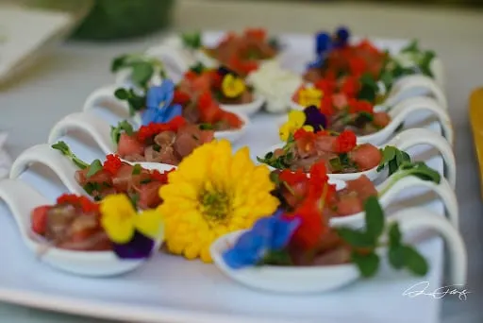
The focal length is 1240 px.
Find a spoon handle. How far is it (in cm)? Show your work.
Position in the image: (444, 231)
Endpoints: (406, 209), (467, 267)
Apparent span = √((467 − 406)² + (267 − 209)²) = 84 px
True span ≈ 4.1 cm
Depth = focal length × true span / apparent span = 1240 × 4.1 / 84 = 60.5 cm
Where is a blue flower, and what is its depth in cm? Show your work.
Position in the image: (260, 241)
Endpoints: (226, 263), (297, 218)
Apparent span = √((297 − 226)² + (263 − 218)²) = 84 px
True span ≈ 4.0 cm
Depth = focal length × true span / apparent span = 1240 × 4.0 / 84 = 59.0 cm
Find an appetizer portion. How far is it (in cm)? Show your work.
Position in the image: (315, 231)
Endpoints: (241, 233), (423, 258)
Apparent span = √((423 − 241)² + (258 − 233)²) = 184 px
True span ≈ 8.7 cm
Depth = focal length × true span / apparent span = 1240 × 8.7 / 184 = 58.6 cm
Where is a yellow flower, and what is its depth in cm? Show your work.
Position in the image: (213, 198)
Endpoints: (166, 239), (253, 163)
Apparent span = √((253 − 166)² + (239 − 163)²) = 116 px
True span ≈ 5.8 cm
Depth = focal length × true span / apparent span = 1240 × 5.8 / 116 = 62.0 cm
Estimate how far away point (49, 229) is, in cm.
61.5
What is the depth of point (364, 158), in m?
0.705
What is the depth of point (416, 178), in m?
0.645
